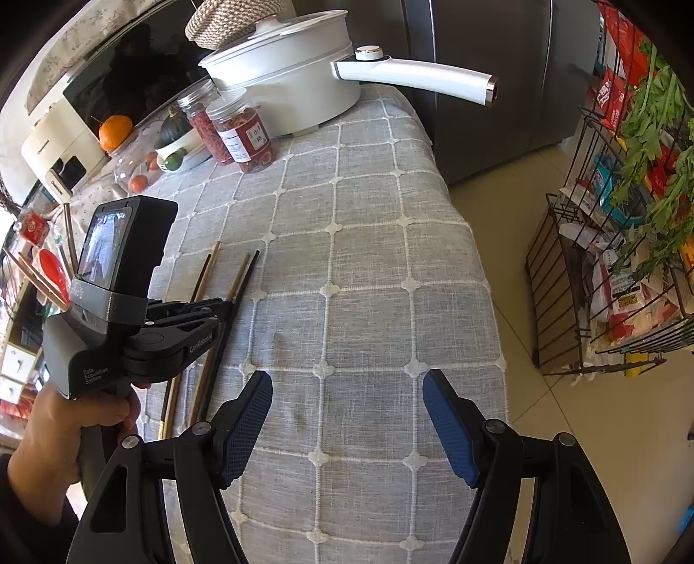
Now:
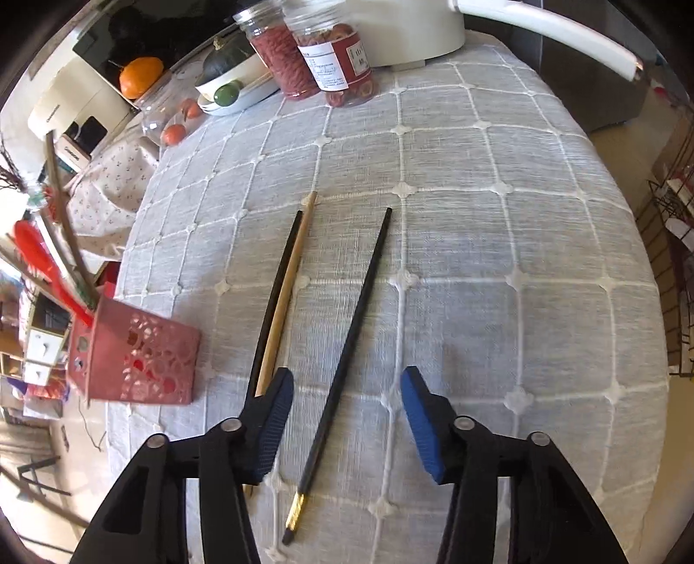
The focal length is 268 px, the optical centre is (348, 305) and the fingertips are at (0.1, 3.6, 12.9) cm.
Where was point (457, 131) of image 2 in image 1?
[316, 188]
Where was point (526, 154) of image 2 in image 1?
[364, 197]
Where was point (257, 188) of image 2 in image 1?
[189, 237]
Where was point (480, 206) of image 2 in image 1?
[314, 243]
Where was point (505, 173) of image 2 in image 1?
[341, 216]
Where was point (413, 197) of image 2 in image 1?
[274, 242]
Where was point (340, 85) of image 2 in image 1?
[245, 158]
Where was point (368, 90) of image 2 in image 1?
[267, 159]
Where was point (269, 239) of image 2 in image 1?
[192, 273]
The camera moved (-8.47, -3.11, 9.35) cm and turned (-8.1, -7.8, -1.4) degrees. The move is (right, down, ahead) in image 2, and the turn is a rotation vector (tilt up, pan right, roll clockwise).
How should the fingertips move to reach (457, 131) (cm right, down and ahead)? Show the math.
Match in image 1: (316, 188)
Lens distortion: too large to triangulate
Estimated depth ≈ 17.4 cm
Right of the camera ≈ 9.0 cm
Down from the camera ≈ -14.4 cm
Offset = (right, down, depth) - fingertips = (9.0, -14.4, 17.4) - (0.1, 3.6, 12.9) = (8.9, -18.0, 4.5) cm
Between the fingers? no
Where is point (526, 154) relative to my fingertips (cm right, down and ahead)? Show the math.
Match in image 1: (364, 197)
Lens distortion: too large to triangulate
Estimated depth ≈ 15.0 cm
Right of the camera ≈ 13.9 cm
Down from the camera ≈ -11.8 cm
Offset = (right, down, depth) - fingertips = (13.9, -11.8, 15.0) - (0.1, 3.6, 12.9) = (13.8, -15.4, 2.1) cm
Between the fingers? no
